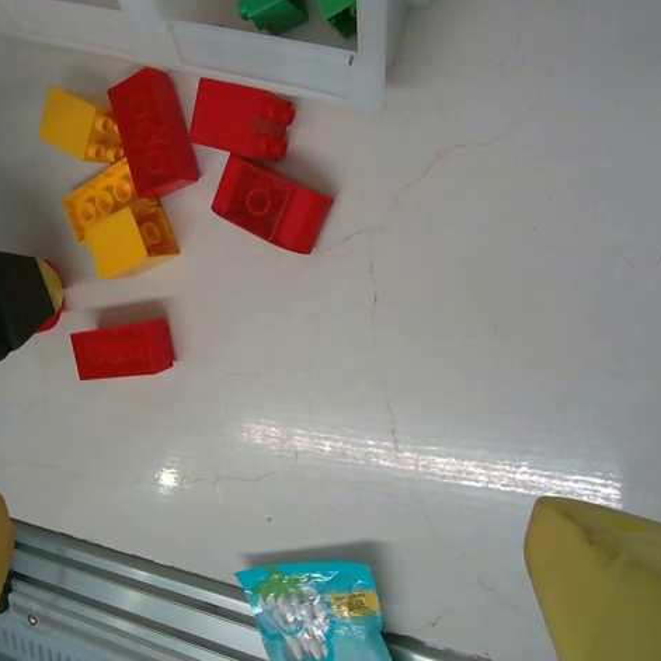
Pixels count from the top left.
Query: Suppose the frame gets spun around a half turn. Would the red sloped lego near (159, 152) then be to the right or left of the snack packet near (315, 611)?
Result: right
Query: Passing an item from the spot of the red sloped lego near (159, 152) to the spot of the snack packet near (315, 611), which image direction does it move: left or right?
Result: right
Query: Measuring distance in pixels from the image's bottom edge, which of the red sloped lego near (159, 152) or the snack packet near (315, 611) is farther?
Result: the red sloped lego
